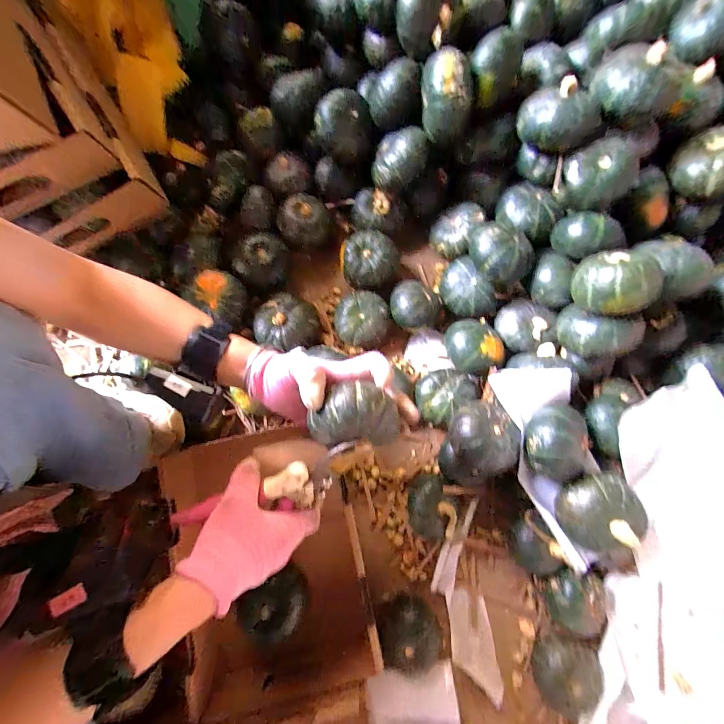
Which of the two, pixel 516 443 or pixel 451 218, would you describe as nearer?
pixel 516 443

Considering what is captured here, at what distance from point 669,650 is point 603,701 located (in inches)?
4.62

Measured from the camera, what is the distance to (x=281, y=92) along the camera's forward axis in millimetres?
472

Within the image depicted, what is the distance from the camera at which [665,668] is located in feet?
1.328

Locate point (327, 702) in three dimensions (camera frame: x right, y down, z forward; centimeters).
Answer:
(-3.8, 37.8, 35.6)

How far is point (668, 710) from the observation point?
0.387m

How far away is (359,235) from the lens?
0.496 meters

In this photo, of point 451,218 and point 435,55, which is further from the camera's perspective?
point 451,218

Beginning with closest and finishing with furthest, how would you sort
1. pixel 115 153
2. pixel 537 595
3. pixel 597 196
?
pixel 115 153 → pixel 597 196 → pixel 537 595

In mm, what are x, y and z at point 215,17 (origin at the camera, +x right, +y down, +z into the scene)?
(-210, -494, 459)

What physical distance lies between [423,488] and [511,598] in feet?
0.638

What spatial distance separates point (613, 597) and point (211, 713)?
0.518 m

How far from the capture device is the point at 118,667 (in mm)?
219

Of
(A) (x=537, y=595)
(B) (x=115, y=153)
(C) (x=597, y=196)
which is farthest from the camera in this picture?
(A) (x=537, y=595)

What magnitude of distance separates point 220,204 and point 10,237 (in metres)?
0.328

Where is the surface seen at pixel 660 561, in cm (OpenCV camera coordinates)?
(40.1, 26.8, 43.1)

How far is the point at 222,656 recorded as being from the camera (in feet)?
1.365

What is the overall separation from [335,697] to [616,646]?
1.170ft

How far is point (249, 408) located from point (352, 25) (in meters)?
0.544

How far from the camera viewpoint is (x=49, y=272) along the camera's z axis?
0.253 meters

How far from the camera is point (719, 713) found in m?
0.392

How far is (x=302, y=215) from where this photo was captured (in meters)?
0.501

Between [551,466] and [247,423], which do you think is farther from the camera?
[247,423]
